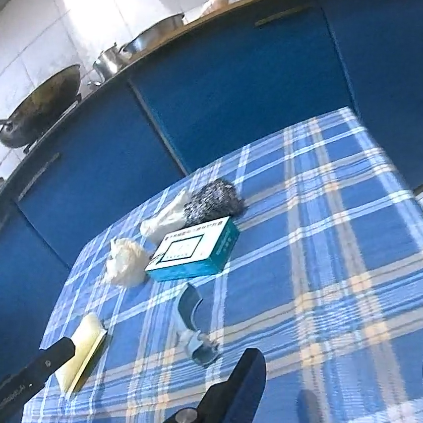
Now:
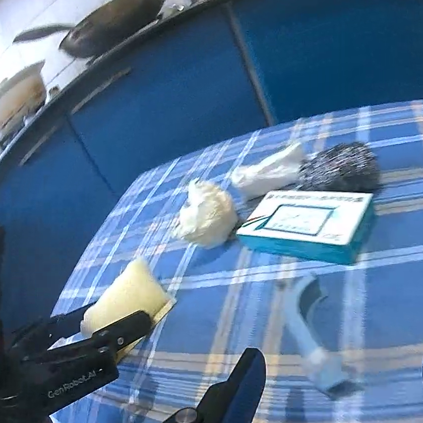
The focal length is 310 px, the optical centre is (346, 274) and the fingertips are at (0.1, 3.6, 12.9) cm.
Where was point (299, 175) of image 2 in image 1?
[185, 216]
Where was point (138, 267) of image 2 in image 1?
[89, 317]
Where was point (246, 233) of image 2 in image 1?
[150, 268]
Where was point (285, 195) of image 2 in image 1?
[175, 234]
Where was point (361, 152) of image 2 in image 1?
[220, 186]
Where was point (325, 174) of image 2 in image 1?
[198, 211]
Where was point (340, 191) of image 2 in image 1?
[211, 220]
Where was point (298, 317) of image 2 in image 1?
[179, 318]
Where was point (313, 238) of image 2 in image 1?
[189, 259]
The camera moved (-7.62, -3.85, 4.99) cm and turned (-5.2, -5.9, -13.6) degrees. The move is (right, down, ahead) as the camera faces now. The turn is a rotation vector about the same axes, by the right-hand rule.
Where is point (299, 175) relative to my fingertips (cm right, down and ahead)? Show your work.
In image 1: (185, 216)
Lens distortion: too large to triangulate
Depth by eye ≈ 23.8 cm
Right of the camera ≈ -3.8 cm
Down from the camera ≈ -8.0 cm
Offset = (right, down, depth) - fingertips = (-3.8, -8.0, 23.8) - (0.1, 3.6, 12.9) = (-3.9, -11.6, 10.9) cm
Would the fingertips close on that exact spot? no
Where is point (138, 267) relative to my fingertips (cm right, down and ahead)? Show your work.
In image 1: (89, 317)
Lens distortion: too large to triangulate
Depth by eye ≈ 21.0 cm
Right of the camera ≈ -16.8 cm
Down from the camera ≈ -0.5 cm
Offset = (right, down, depth) - fingertips = (-16.8, -0.5, 21.0) - (0.1, 3.6, 12.9) = (-16.9, -4.1, 8.1) cm
Would the fingertips close on that exact spot? no
